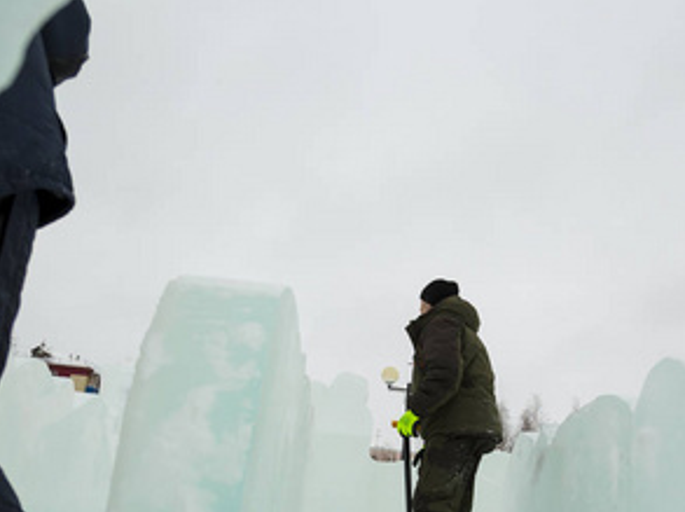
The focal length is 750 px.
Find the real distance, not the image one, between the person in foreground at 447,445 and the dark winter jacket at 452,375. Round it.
About 0.4 metres.

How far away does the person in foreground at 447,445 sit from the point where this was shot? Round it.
3.7 metres, roughly.

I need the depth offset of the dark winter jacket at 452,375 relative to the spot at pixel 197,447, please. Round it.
Just about 1.8 metres.

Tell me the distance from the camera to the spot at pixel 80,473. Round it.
4.1 metres, roughly.

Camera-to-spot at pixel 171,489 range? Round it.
Depth: 1.9 metres.

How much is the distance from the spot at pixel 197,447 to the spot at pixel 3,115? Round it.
Just about 0.9 metres.

